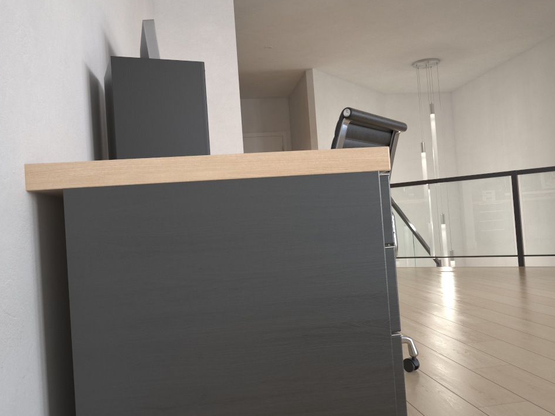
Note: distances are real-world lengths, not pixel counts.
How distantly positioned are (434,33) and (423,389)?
16.8 ft

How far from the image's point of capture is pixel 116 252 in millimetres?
824

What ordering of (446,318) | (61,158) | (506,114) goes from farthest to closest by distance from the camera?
1. (506,114)
2. (446,318)
3. (61,158)

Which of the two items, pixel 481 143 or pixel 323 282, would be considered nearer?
pixel 323 282

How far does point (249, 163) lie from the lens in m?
0.86

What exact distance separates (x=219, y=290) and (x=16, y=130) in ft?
1.30

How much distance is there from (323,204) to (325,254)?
0.27 feet

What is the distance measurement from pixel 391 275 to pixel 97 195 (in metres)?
0.51

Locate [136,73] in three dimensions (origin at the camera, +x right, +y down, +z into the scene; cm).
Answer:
(-36, -34, 132)

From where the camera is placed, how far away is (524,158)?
710 cm

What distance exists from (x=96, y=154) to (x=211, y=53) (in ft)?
8.84

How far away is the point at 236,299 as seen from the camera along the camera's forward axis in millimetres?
848

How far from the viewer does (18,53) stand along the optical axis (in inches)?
32.1

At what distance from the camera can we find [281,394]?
0.85 metres

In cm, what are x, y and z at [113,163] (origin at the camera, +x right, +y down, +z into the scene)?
(-26, -7, 83)

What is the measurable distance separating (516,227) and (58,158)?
525 centimetres

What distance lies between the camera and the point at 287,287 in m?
0.86

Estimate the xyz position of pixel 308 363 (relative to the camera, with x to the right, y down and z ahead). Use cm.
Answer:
(5, 26, 86)

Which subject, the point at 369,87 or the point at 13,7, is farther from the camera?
the point at 369,87

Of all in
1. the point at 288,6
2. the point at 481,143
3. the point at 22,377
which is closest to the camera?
the point at 22,377

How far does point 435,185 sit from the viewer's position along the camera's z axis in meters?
5.90

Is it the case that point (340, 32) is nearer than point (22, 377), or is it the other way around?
point (22, 377)

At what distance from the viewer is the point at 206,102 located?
1.39m
